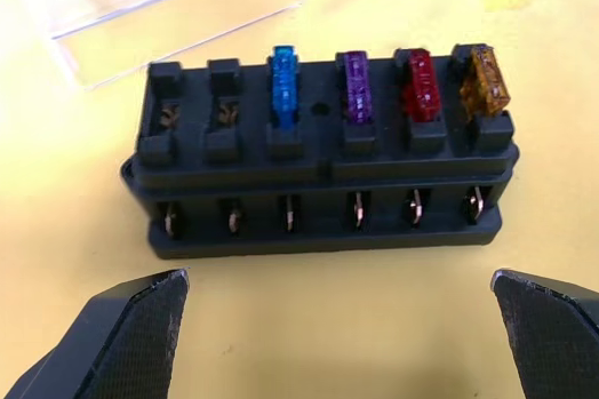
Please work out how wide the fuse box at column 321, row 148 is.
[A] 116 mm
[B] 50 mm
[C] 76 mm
B

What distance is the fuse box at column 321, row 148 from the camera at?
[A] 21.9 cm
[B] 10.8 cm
B

